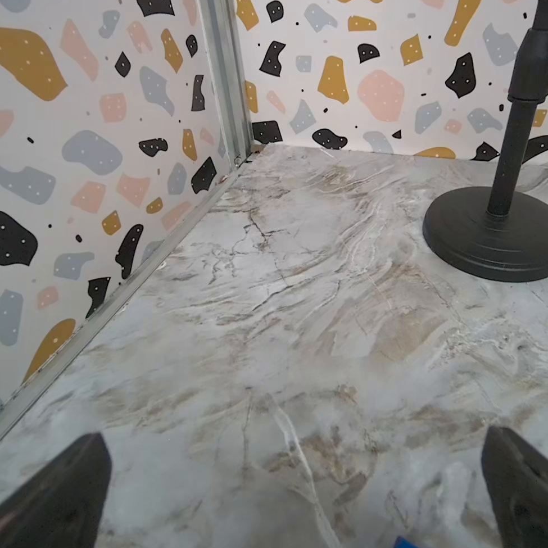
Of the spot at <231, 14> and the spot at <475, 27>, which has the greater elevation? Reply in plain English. The spot at <231, 14> is higher.
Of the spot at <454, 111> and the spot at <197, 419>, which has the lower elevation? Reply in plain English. The spot at <197, 419> is lower.
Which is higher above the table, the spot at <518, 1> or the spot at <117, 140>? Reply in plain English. It's the spot at <518, 1>.
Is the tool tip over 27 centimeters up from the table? No.
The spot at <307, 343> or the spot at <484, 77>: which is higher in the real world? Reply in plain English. The spot at <484, 77> is higher.
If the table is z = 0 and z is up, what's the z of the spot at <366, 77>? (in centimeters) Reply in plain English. It's 7.4 centimeters up.
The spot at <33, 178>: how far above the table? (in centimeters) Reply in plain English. It's 8.4 centimeters up.
